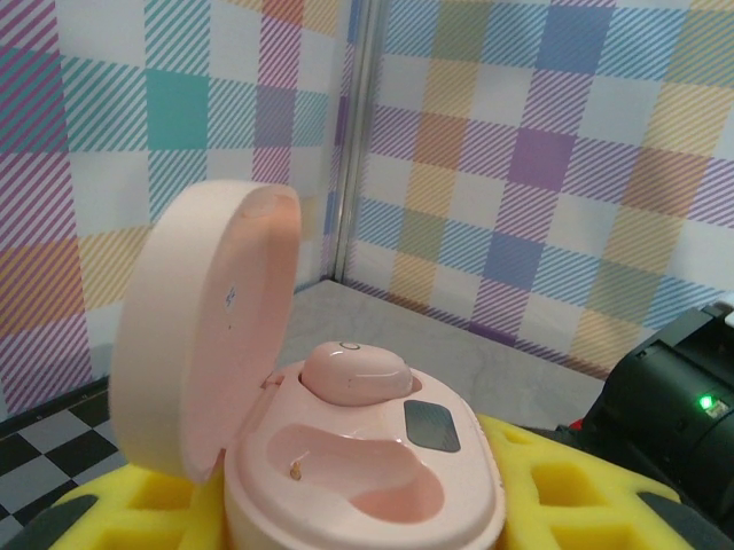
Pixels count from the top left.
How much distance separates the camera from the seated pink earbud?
It's about 8 centimeters away.
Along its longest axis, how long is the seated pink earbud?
About 2 centimeters.
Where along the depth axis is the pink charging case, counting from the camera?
Maybe 6 centimeters.
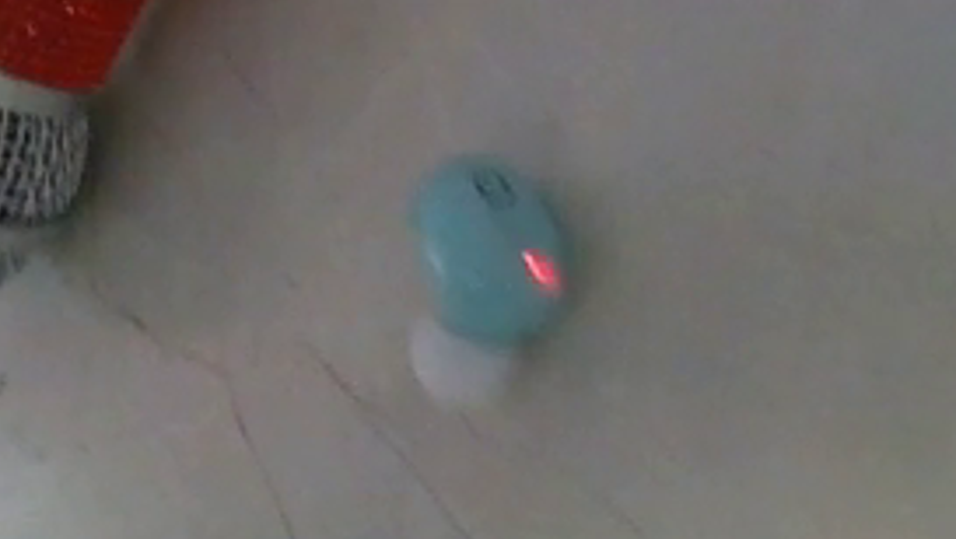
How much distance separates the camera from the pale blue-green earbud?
It's about 15 centimeters away.
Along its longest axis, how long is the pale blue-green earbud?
About 3 centimeters.
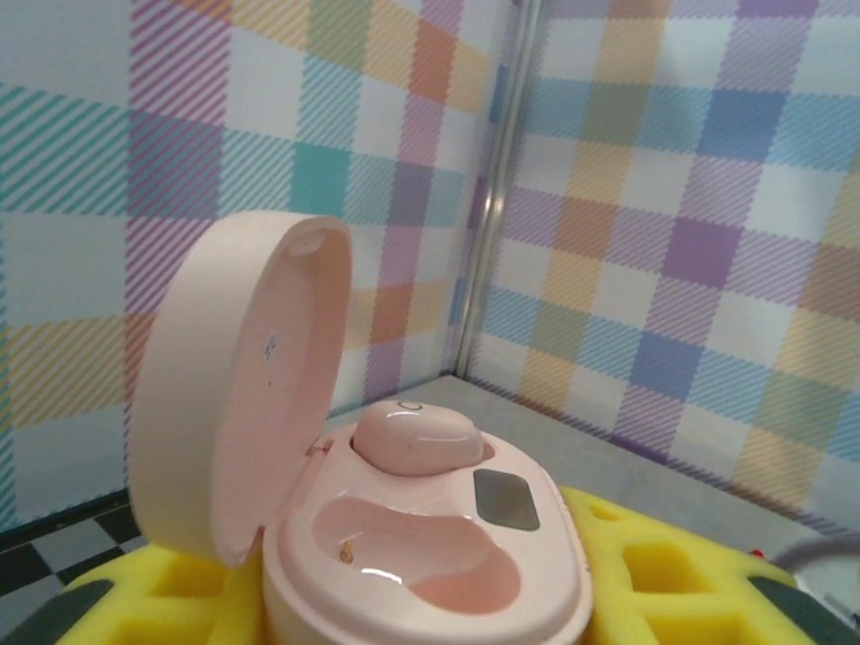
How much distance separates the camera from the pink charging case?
It's about 6 centimeters away.
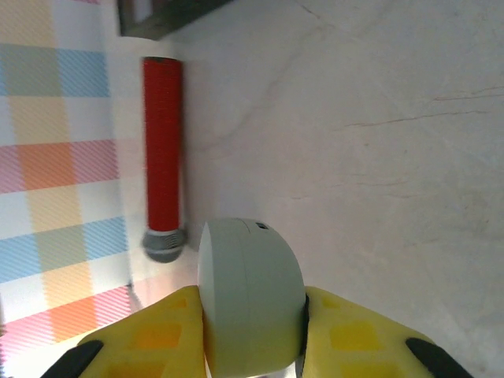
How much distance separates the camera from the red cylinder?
It's about 30 centimeters away.
